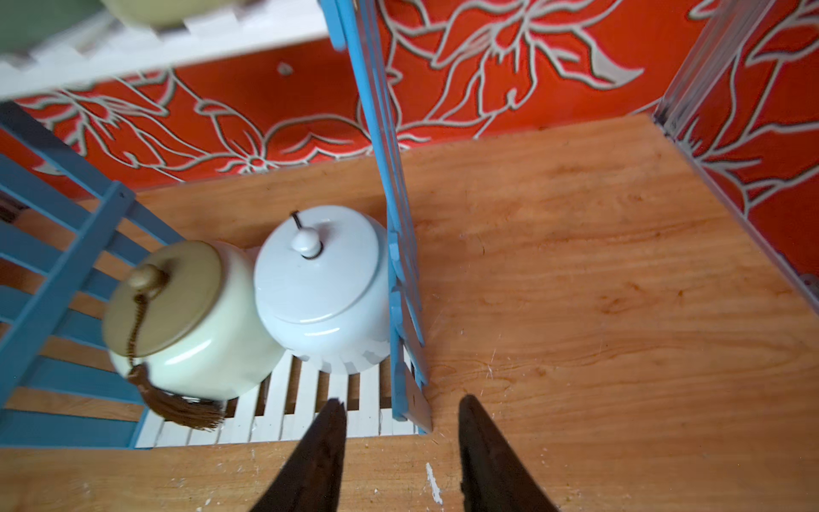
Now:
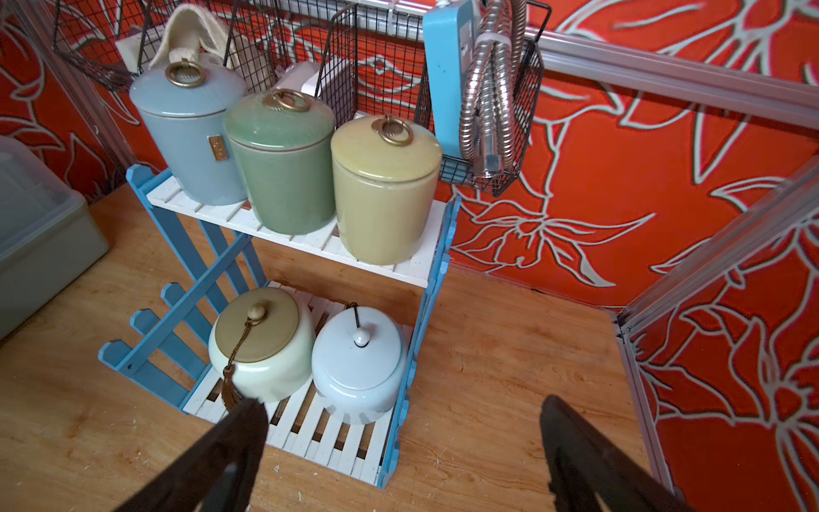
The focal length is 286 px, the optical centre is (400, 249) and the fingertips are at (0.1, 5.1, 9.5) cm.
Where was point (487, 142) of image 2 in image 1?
out of view
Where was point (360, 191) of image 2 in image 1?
out of view
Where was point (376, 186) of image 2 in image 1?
out of view
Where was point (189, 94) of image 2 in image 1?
out of view
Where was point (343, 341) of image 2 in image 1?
[286, 261]
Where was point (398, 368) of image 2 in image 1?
[382, 265]
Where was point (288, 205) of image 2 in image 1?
out of view
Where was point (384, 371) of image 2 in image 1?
[362, 277]
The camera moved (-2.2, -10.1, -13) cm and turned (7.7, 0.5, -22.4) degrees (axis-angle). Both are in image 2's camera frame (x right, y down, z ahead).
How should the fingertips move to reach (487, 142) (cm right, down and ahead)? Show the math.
Match in image 1: out of view, so can't triangulate
Depth by eye: about 23.3 cm
Right of the camera: about 7.0 cm
Down from the camera: about -8.1 cm
From the fingertips = (right, down, depth) - fingertips = (7.0, -8.1, 23.3) - (0.1, 5.1, 9.5) = (6.9, -13.2, 13.8) cm
If I closed now, would that point be between the fingertips? no
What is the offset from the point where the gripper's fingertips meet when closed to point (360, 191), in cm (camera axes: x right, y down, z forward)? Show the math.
Match in image 1: out of view, so can't triangulate
Depth by eye: about 19.1 cm
Right of the camera: about -2.7 cm
Down from the camera: about -3.6 cm
From the fingertips = (right, down, depth) - fingertips = (-2.7, -3.6, 19.1) - (0.1, 5.1, 9.5) = (-2.8, -8.7, 9.6) cm
If I closed now, would that point be between the fingertips? no
